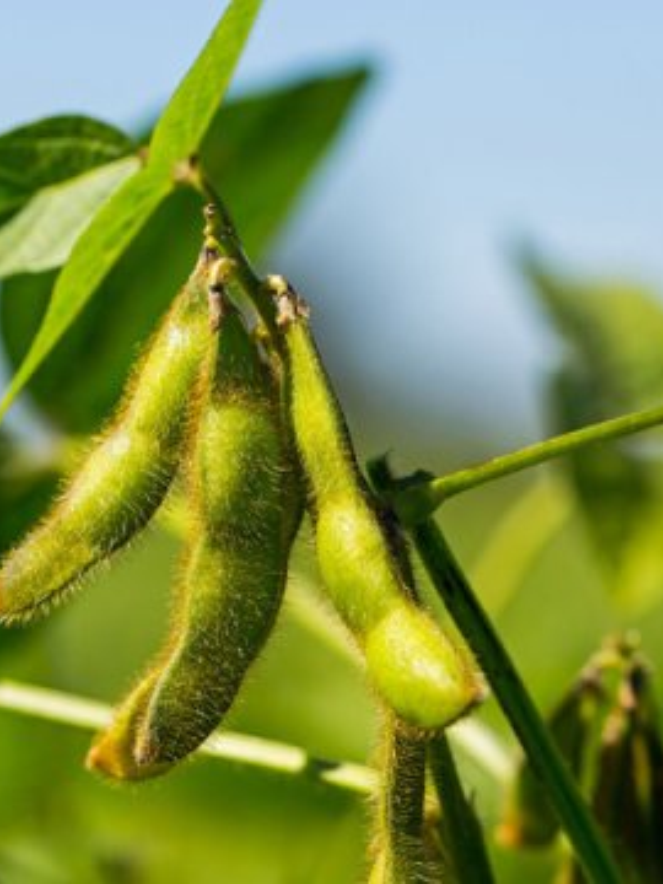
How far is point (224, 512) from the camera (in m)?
0.448
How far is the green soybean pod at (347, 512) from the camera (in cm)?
44.3
